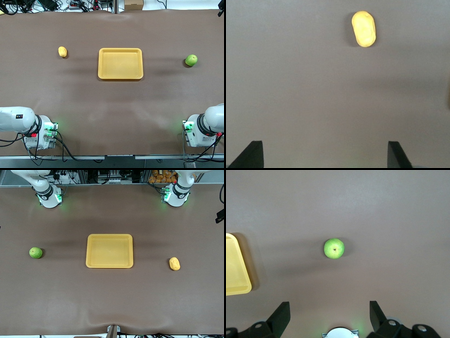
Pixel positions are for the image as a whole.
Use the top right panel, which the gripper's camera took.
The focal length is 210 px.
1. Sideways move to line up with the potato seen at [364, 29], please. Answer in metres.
right by 0.072 m
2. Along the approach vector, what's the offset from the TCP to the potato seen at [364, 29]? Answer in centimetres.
38.7 cm
